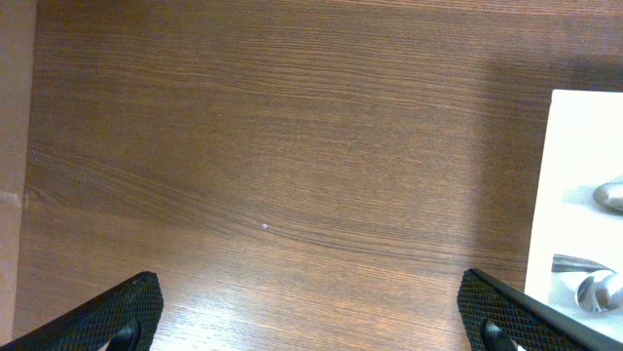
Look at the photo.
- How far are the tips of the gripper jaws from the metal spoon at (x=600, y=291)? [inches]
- The fingertips are 14.0 inches from the metal spoon at (x=600, y=291).
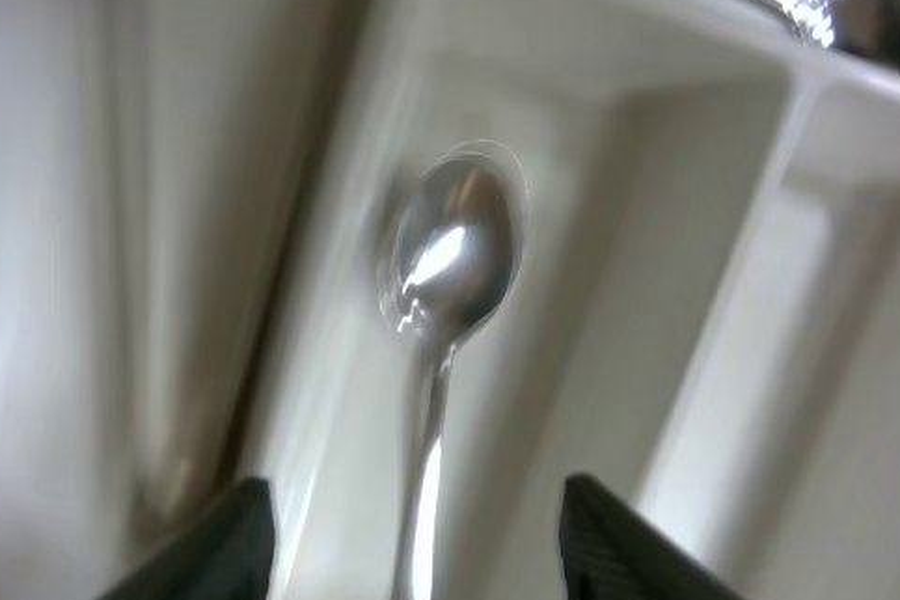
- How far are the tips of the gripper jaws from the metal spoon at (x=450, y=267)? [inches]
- The fingertips are 4.5 inches from the metal spoon at (x=450, y=267).
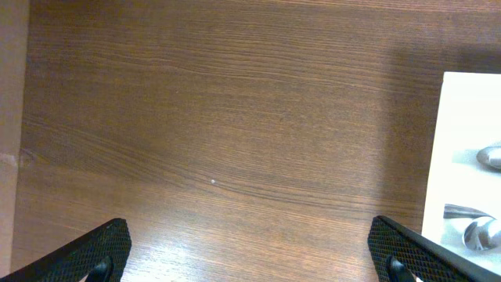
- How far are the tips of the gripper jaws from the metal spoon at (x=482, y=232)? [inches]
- The fingertips are 14.0 inches from the metal spoon at (x=482, y=232).
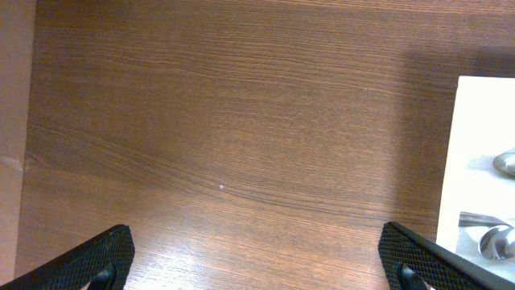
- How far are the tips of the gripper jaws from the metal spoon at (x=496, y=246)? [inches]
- The fingertips are 14.0 inches from the metal spoon at (x=496, y=246).
